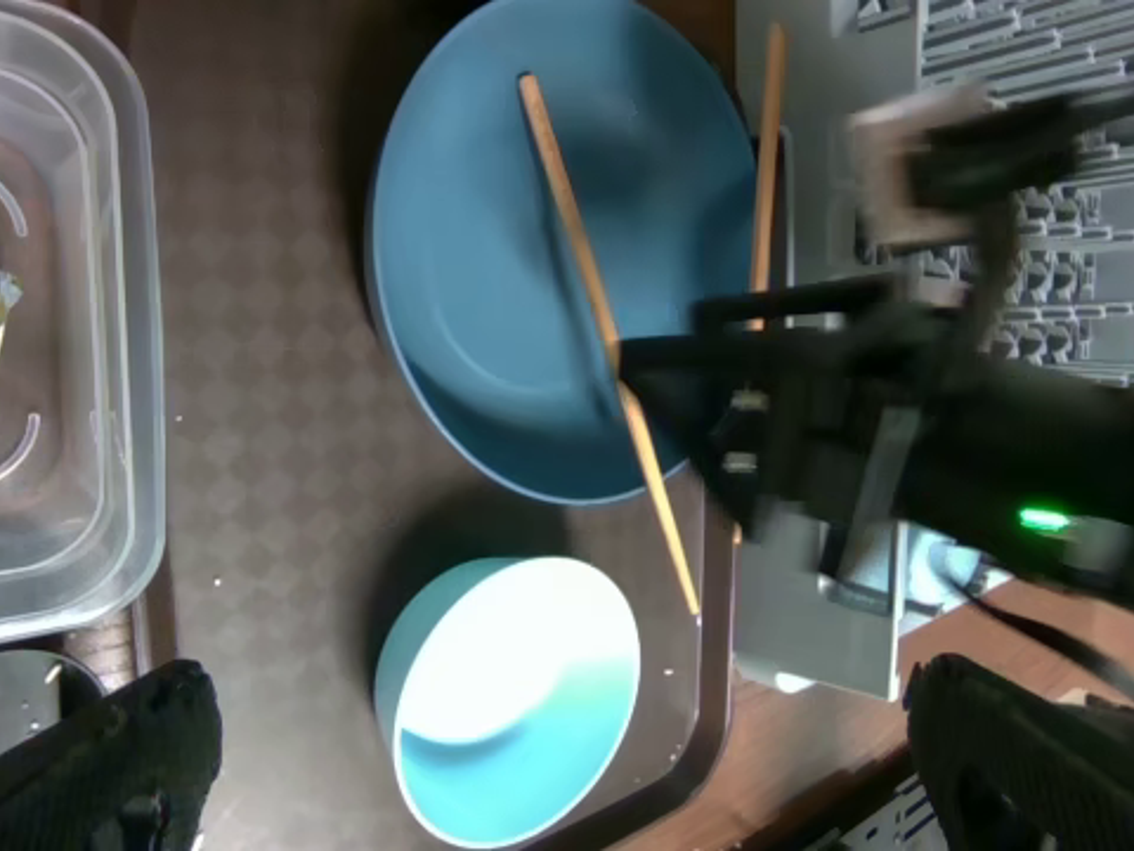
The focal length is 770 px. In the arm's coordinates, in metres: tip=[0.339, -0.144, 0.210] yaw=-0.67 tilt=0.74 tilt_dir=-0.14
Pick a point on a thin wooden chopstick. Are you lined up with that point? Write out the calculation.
Thin wooden chopstick: at (535, 105)
Where the gripper would land if it went straight down: (170, 470)
Offset right in the picture ≈ 0.142 m
Offset up in the picture ≈ 0.143 m
Picture right, in the arm's axes = (cos(yaw), sin(yaw)) = (cos(-0.67), sin(-0.67)) = (0.784, -0.621)
Picture up, in the arm's axes = (-sin(yaw), cos(yaw)) = (0.621, 0.784)
Move = offset right * picture right + offset up * picture up = 0.142 * (0.784, -0.621) + 0.143 * (0.621, 0.784) = (0.200, 0.024) m
New position = tip + move = (0.339, -0.144) + (0.200, 0.024) = (0.539, -0.120) m
Length of the move = sqrt(0.200^2 + 0.024^2) = 0.201 m
Lined up (within 0.02 m)? 0.201 >= 0.02, so no
